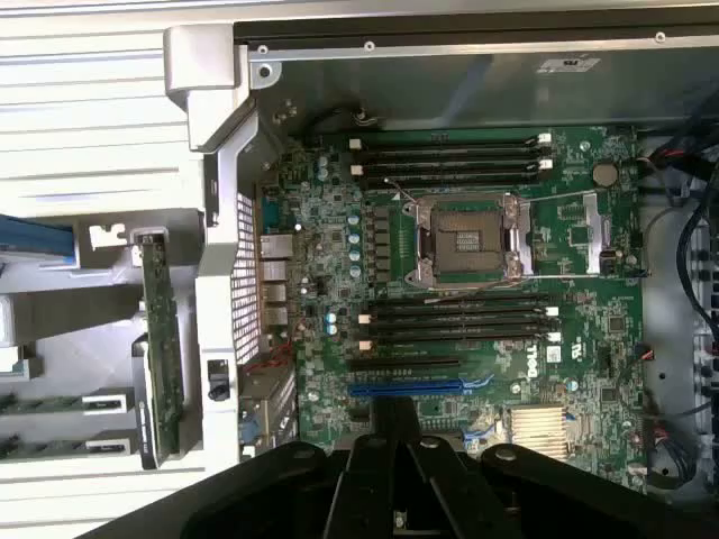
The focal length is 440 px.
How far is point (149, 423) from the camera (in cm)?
30.1
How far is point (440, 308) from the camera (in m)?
0.356
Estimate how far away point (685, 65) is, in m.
0.242
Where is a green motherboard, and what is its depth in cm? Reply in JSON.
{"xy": [520, 356], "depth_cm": 35.8}
